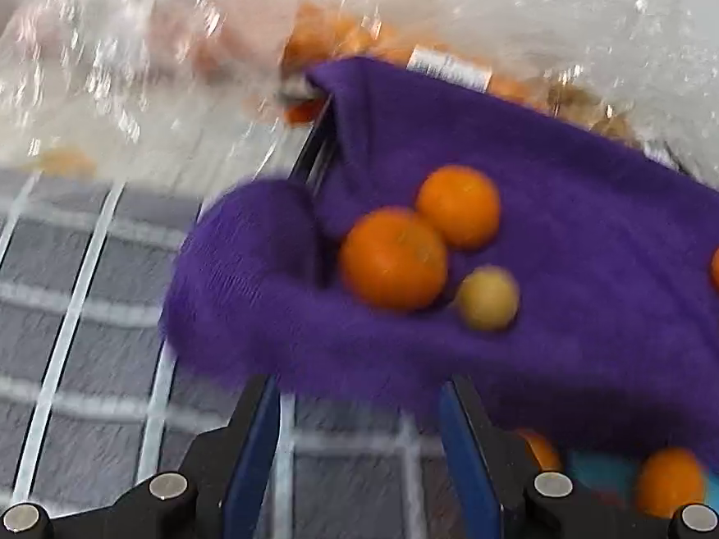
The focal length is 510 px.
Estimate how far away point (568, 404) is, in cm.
15.8
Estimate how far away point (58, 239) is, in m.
0.182
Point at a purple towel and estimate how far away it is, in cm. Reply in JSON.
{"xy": [615, 356], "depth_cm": 21.0}
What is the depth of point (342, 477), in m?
0.152
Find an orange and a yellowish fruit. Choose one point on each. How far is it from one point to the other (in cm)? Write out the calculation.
Orange: at (392, 256), depth ≈ 18.2 cm
Yellowish fruit: at (488, 293), depth ≈ 19.2 cm
Gap in the image plane ≈ 4.1 cm
Depth gap = 19.2 − 18.2 = 1.0 cm
Distance = √(gap in the image plane² + depth gap²) = √(4.1² + 1.0²) = 4.2 cm
